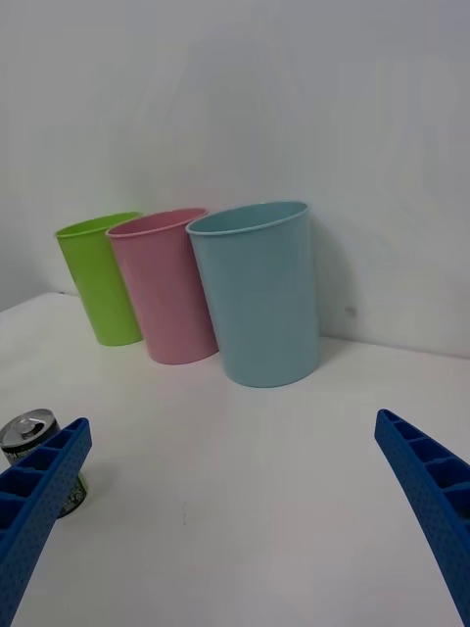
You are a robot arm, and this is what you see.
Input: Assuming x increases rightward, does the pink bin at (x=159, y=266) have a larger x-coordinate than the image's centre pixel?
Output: No
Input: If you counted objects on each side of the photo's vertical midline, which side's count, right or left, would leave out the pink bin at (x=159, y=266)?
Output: Right
